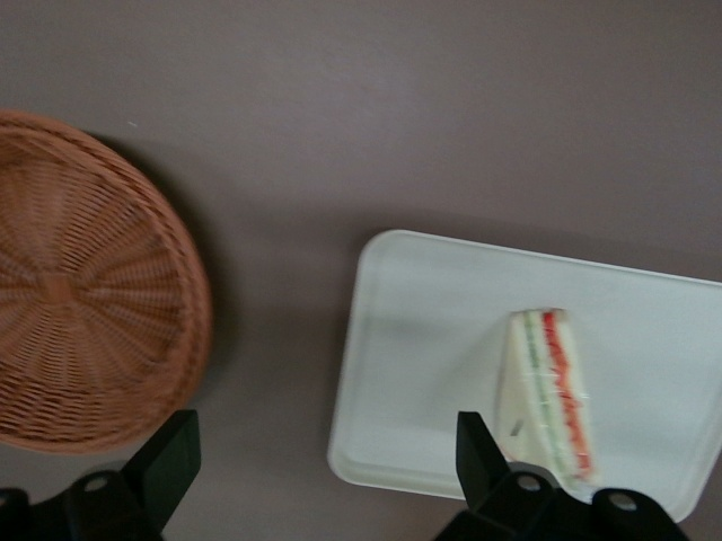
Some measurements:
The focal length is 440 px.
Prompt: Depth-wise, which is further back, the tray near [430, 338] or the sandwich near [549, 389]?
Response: tray

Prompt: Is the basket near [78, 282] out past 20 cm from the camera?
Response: yes

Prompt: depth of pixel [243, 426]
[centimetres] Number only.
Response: 44.0

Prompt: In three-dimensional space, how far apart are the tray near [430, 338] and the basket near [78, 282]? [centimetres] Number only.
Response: 32.1

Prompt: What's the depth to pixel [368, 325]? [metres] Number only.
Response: 0.405

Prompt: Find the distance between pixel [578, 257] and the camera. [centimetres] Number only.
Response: 38.5

